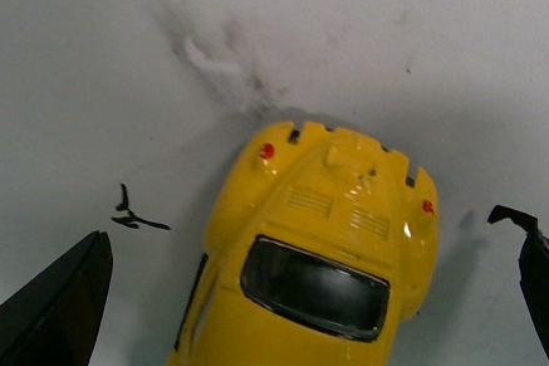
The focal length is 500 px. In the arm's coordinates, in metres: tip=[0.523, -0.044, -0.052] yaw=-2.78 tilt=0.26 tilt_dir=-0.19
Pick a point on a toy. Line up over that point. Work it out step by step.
Toy: at (323, 232)
Spot straight below the gripper: (303, 234)
Gap right in the picture ≈ 0.004 m
Gap up in the picture ≈ 0.009 m
Picture right, in the arm's axes = (cos(yaw), sin(yaw)) = (cos(-2.78), sin(-2.78)) = (-0.935, -0.354)
Picture up, in the arm's axes = (-sin(yaw), cos(yaw)) = (0.354, -0.935)
Move = gap right × picture right + gap up × picture up = 0.004 × (-0.935, -0.354) + 0.009 × (0.354, -0.935) = (-0.001, -0.010) m
Target = tip + move = (0.523, -0.044) + (-0.001, -0.010) = (0.522, -0.054) m
Length of the move = √((-0.001)² + (-0.010)²) = 0.010 m
Lined up to begin with (within 0.02 m)? 0.010 < 0.02, so yes
